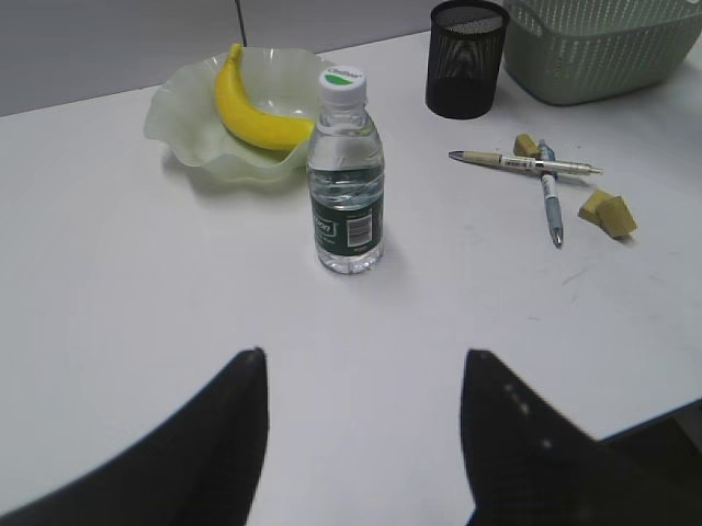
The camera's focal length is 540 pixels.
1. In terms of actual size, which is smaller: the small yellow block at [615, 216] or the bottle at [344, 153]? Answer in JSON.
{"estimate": "small yellow block"}
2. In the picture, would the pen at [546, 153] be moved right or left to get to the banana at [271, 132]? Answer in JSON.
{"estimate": "left"}
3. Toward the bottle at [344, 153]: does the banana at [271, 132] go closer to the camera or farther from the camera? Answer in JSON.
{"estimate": "closer"}
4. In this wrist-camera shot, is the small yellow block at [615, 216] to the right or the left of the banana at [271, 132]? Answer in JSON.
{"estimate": "right"}
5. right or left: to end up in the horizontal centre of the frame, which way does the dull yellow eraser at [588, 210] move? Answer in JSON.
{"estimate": "left"}
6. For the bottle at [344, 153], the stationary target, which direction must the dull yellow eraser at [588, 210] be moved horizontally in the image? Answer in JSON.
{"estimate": "left"}
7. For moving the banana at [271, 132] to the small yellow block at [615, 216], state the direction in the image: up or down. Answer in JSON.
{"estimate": "down"}
